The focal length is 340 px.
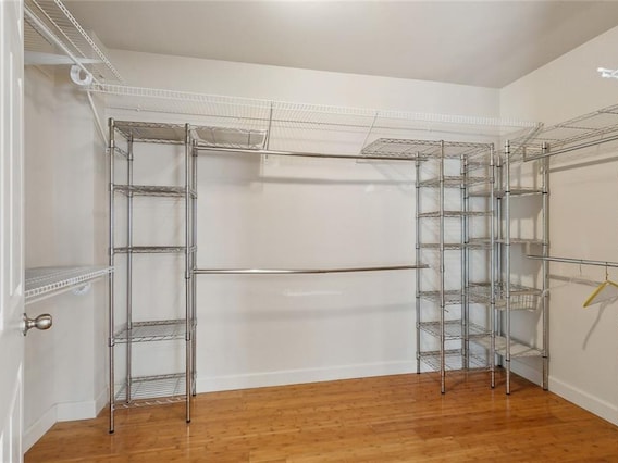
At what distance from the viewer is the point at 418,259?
9.08ft

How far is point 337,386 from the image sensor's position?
257cm

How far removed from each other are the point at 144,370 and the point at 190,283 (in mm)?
742

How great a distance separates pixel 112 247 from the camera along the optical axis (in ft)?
6.56

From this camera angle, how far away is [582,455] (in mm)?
1828

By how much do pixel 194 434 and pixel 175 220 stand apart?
1.38m

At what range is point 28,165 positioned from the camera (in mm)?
1858

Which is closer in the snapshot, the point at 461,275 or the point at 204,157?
the point at 204,157

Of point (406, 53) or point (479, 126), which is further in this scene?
point (479, 126)

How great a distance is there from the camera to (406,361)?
2.81 meters

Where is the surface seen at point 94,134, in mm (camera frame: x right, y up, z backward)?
(-1365, 618, -2106)

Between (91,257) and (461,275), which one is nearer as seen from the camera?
(91,257)

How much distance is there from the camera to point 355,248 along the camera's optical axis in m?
2.72

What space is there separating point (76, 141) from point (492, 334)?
10.4ft

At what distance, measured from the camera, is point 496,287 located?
2.74m

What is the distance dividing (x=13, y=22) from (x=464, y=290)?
116 inches

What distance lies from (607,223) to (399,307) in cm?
147

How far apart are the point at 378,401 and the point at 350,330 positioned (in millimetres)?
552

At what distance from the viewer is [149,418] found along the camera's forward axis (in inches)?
83.0

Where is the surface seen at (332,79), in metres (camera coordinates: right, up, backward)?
(0.18, 1.20, -2.65)

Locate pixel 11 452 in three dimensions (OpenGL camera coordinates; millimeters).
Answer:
(-633, -471, -702)
